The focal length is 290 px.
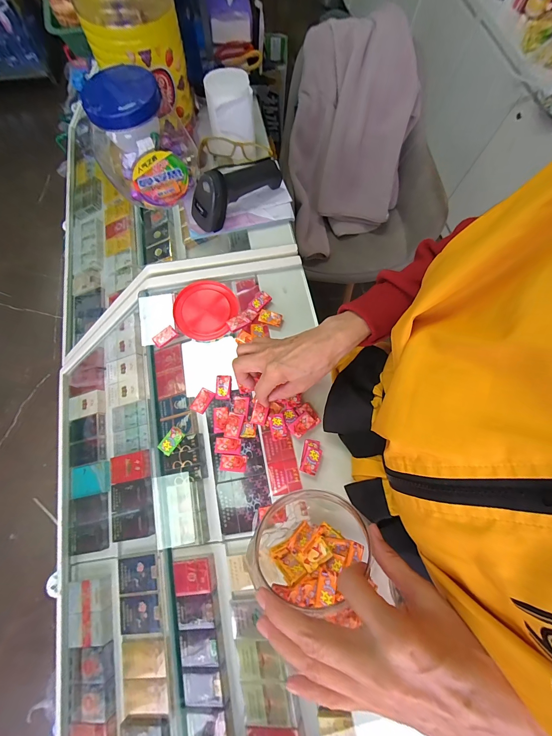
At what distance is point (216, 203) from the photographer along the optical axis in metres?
0.48

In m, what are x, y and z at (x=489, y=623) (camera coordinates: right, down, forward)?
(0.131, 0.157, 0.177)

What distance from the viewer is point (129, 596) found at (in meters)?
0.55

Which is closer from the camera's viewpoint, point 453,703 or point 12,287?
point 453,703

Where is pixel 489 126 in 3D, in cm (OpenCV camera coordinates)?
(81.6, -92.4, 110.3)

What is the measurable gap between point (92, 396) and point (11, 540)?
2.825 feet

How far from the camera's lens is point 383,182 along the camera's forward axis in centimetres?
96.7

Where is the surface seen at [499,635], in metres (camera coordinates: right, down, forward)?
(0.133, 0.159, 0.172)

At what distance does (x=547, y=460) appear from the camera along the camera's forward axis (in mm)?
143

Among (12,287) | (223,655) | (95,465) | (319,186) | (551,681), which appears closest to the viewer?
(551,681)

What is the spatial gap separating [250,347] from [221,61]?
0.73m

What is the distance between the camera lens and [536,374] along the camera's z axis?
14.8 centimetres

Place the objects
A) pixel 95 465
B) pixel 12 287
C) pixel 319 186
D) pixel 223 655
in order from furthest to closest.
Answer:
pixel 12 287
pixel 319 186
pixel 95 465
pixel 223 655

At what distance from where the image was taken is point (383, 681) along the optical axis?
0.17 meters

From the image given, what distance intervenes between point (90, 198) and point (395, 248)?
38.72 inches

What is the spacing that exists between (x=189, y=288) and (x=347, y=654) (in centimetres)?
46.3

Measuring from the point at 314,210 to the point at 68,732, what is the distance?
1376 mm

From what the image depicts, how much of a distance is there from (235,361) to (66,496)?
570 mm

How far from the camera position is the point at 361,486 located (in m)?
0.36

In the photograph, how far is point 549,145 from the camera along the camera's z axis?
95.4 centimetres

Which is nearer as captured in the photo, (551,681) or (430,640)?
(551,681)

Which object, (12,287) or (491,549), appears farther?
(12,287)

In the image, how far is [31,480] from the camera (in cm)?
113.2
